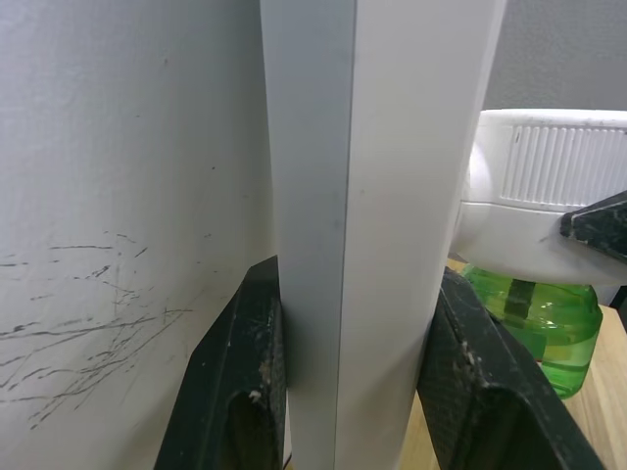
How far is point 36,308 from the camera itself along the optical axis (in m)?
0.072

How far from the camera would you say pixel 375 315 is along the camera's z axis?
0.065 m

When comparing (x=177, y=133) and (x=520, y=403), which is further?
(x=177, y=133)

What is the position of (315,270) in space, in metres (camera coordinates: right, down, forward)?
(0.001, 0.006, 0.063)

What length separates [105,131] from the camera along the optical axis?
75 millimetres

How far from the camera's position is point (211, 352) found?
2.46 inches

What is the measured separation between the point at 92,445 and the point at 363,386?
0.221 ft

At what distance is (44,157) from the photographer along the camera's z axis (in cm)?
6.7

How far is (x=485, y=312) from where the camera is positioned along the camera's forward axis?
0.066m

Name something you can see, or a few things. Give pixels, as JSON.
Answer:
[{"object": "green liquid bottle", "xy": [533, 319]}]

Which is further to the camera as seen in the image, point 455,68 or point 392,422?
point 392,422

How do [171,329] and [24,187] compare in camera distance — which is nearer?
[24,187]

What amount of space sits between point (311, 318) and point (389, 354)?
0.64 inches

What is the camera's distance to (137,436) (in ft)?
0.334

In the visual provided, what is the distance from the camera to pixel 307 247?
6.2 cm

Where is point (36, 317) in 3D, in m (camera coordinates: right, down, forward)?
(-0.052, 0.016, 0.073)

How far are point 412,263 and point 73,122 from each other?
0.065 m

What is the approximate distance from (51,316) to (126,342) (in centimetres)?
2.1
